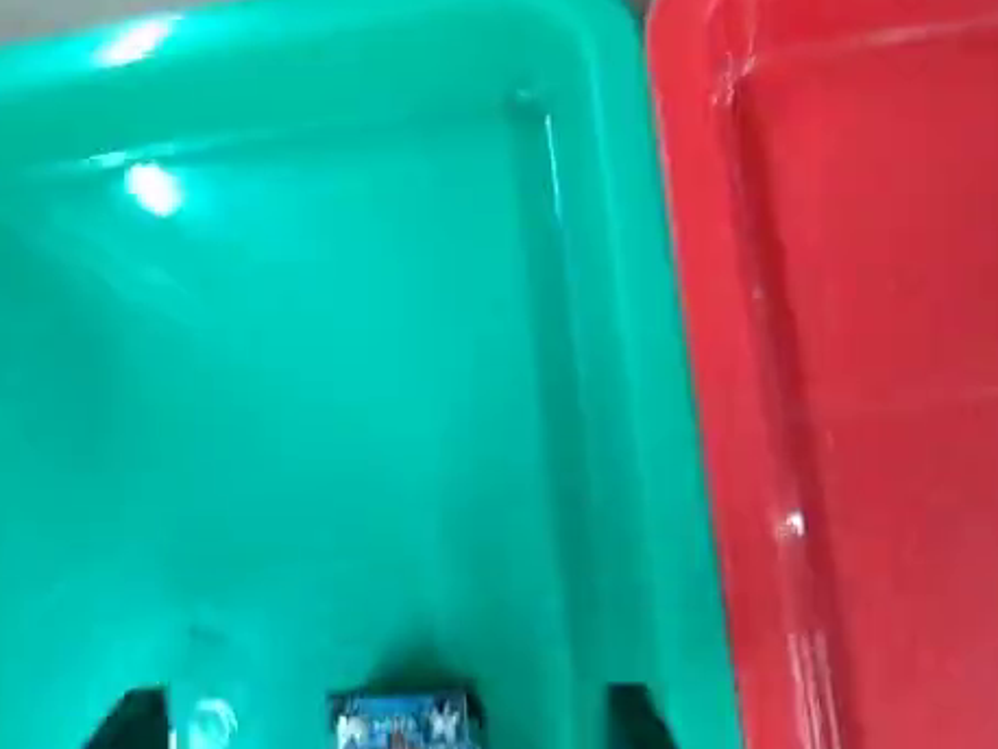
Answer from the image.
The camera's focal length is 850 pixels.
* **claw tip to the green tray near (223, 382) distance:** 0.118 m
